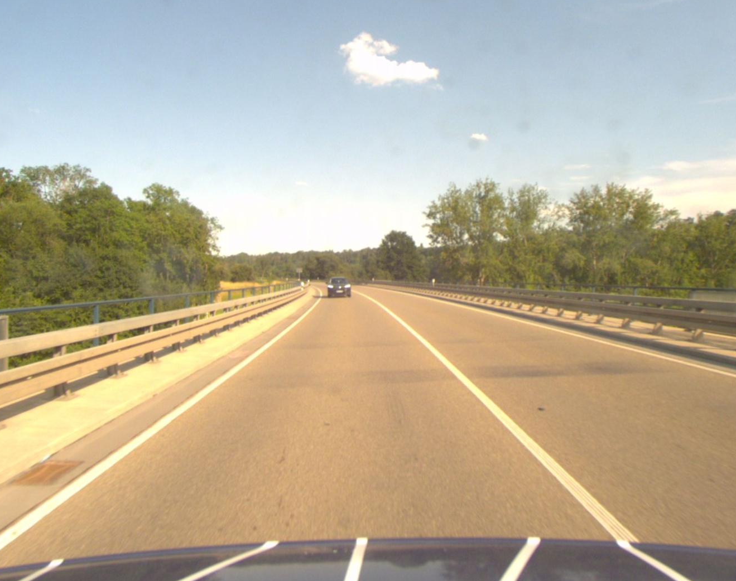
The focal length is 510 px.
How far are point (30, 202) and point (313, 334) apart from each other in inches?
2945

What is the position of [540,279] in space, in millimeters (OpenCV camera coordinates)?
(26699, -1776, 78967)

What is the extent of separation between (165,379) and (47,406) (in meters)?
2.04

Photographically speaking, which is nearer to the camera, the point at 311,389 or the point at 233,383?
the point at 311,389

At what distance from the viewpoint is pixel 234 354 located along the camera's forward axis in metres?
11.3

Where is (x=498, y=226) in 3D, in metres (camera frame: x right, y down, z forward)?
(20.33, -9.98, 79.82)

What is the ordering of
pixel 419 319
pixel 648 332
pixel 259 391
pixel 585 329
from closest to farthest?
pixel 259 391
pixel 648 332
pixel 585 329
pixel 419 319

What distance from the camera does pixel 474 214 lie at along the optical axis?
75.0m

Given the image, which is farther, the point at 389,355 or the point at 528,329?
the point at 528,329

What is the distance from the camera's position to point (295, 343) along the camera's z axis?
12991 millimetres

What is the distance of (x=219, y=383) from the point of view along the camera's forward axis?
8326mm

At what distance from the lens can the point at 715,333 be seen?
9044 millimetres

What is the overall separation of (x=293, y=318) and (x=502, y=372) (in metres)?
13.7

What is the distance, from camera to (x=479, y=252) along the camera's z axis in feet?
244

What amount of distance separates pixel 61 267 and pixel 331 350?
49044 millimetres

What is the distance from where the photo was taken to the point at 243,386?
317 inches

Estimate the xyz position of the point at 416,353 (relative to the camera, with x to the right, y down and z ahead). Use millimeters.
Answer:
(1050, 1356, 11068)

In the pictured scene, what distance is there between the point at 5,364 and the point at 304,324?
13.3 m

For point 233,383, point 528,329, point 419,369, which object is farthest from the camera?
point 528,329

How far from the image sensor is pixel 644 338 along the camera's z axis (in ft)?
38.6

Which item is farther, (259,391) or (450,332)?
(450,332)

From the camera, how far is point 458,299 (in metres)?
31.4

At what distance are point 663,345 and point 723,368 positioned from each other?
2.67 meters
